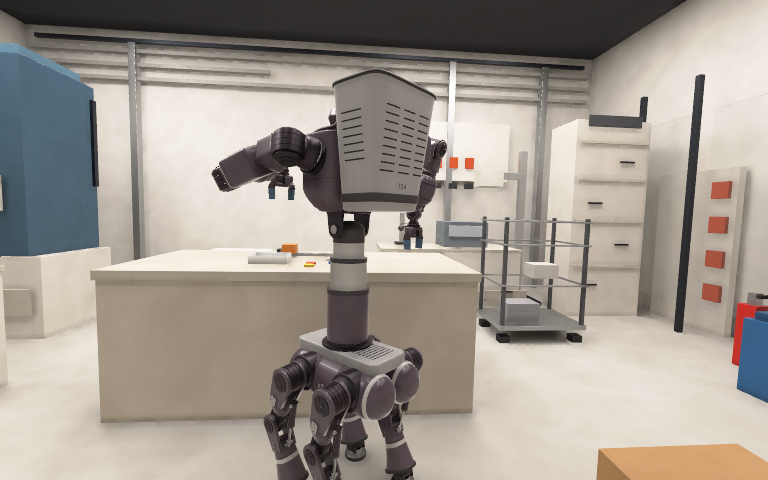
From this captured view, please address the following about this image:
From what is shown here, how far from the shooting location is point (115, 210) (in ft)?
16.670

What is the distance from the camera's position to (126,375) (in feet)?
6.012

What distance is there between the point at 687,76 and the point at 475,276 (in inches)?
156.42

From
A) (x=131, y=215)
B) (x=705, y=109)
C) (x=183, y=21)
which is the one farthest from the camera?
(x=131, y=215)

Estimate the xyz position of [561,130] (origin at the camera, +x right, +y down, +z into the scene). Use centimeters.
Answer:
(204.9, -126.4, 415.8)

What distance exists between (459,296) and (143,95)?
17.554 feet

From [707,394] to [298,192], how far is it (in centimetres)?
476.4

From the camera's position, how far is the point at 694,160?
11.135ft

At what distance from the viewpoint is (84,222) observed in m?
3.528

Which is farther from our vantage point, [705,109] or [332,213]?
[705,109]

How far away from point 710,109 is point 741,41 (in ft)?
1.992

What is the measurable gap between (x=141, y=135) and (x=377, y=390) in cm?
545.9

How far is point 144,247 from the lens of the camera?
512.7 centimetres

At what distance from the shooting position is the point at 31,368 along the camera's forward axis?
7.986ft

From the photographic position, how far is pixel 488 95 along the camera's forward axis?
5316mm

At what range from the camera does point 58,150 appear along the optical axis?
3203mm

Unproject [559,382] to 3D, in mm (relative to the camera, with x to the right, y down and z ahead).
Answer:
(1173, 953, 2408)

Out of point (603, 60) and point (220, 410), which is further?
point (603, 60)

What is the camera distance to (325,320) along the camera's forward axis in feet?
6.228

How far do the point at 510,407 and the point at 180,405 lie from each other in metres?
1.802

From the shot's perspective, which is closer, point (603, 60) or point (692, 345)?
point (692, 345)

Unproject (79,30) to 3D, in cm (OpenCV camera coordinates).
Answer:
(-411.2, -282.9, 486.4)

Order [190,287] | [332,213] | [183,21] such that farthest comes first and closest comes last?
[183,21] > [190,287] > [332,213]
